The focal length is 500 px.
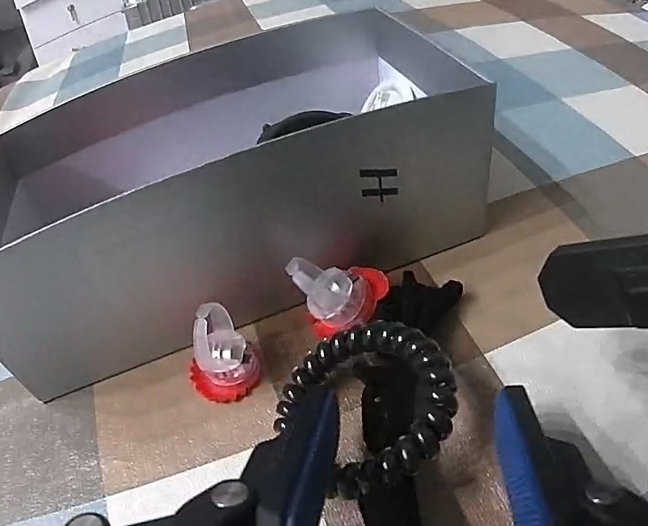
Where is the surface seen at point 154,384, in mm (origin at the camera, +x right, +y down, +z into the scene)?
(-59, 40, 160)

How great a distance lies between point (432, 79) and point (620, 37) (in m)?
0.263

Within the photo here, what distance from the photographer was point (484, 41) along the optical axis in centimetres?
31.8

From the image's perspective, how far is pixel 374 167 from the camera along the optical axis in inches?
5.72

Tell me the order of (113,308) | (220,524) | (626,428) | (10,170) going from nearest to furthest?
1. (220,524)
2. (626,428)
3. (113,308)
4. (10,170)

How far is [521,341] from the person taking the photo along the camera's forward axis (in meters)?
0.148

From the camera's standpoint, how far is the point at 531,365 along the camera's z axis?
0.142 metres

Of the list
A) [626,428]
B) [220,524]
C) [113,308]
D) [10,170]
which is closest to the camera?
[220,524]

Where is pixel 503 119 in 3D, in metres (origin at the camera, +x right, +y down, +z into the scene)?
(0.091, -0.076, 0.240)

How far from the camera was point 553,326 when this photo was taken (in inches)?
5.89

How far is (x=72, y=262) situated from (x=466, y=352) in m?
0.122

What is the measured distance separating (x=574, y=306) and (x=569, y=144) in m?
0.155

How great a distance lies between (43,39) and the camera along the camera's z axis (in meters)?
1.303

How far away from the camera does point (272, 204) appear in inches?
5.59

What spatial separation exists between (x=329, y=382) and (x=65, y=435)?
0.096m

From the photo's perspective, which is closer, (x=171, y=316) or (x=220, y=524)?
(x=220, y=524)

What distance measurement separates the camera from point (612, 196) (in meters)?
0.188

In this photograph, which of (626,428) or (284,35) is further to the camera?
(284,35)

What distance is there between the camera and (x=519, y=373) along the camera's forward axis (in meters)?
0.140

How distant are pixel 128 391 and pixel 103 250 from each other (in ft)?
0.180

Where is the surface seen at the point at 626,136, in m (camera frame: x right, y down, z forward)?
(0.155, -0.069, 0.219)

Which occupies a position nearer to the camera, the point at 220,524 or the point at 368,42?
the point at 220,524

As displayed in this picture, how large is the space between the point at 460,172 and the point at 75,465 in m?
0.162
